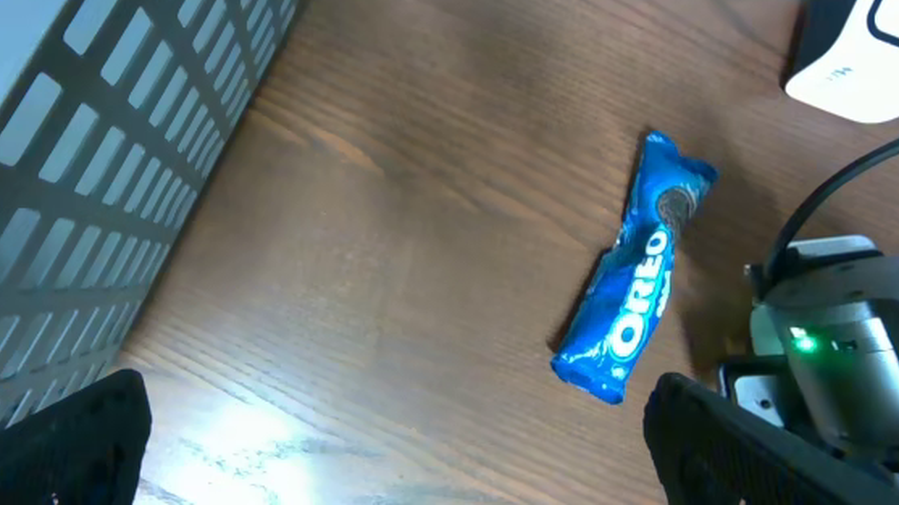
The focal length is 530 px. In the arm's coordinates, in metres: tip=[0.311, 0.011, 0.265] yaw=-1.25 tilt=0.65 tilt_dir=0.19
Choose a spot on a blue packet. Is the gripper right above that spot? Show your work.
Blue packet: pixel (622, 305)
Going straight down, the gripper lands at: (351, 338)
Gap right in the picture: about 0.175 m
Gap up in the picture: about 0.023 m
Picture right, in the arm's axes = (cos(yaw), sin(yaw)) = (cos(-1.25), sin(-1.25)) = (0.315, -0.949)
Picture up, in the arm's axes = (-sin(yaw), cos(yaw)) = (0.949, 0.315)
Move = gap right * picture right + gap up * picture up = 0.175 * (0.315, -0.949) + 0.023 * (0.949, 0.315) = (0.077, -0.159) m
Target = tip + move = (0.311, 0.011) + (0.077, -0.159) = (0.388, -0.148) m
Length of the move = sqrt(0.077^2 + (-0.159)^2) = 0.177 m
Lined up (within 0.02 m)? 0.177 >= 0.02, so no
